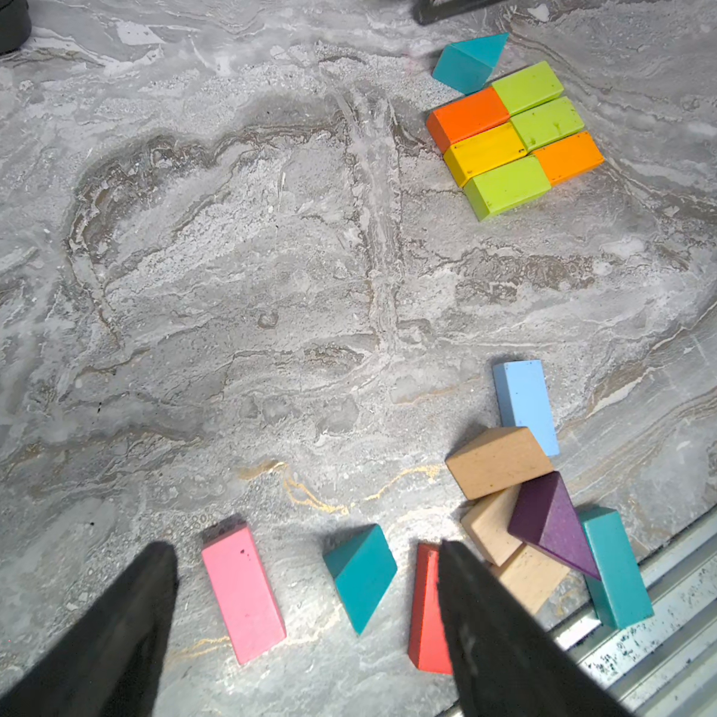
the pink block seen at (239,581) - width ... 3 centimetres
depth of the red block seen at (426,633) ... 24 centimetres
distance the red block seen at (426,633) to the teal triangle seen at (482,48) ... 39 centimetres
